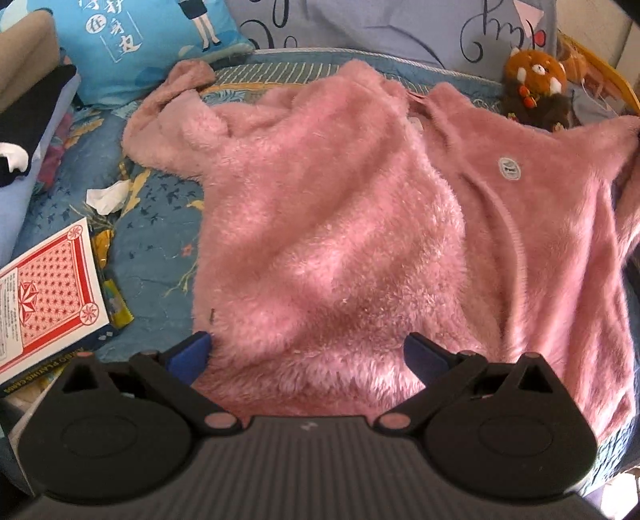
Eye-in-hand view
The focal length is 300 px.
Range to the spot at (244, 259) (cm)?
17.8

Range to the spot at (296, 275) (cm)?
16.9

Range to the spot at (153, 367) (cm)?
7.9

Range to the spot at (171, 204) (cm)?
25.3

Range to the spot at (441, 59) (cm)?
48.4

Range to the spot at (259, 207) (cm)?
21.1

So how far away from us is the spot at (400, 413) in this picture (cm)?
6.2

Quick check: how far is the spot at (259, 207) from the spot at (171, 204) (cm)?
10.1

